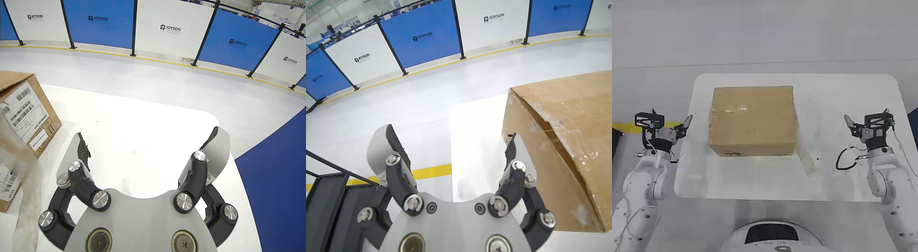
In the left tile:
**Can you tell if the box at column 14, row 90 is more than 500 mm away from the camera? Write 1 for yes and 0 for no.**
0

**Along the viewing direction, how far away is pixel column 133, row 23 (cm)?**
It's 219.0 cm away.

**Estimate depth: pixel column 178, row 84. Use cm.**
Somewhere near 192.7 cm.

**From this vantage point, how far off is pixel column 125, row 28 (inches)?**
About 88.9 in from the camera.

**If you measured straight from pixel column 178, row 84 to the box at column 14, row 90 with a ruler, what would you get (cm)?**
I get 200.4 cm.

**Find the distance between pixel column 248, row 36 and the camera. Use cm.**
Depth: 213.6 cm.

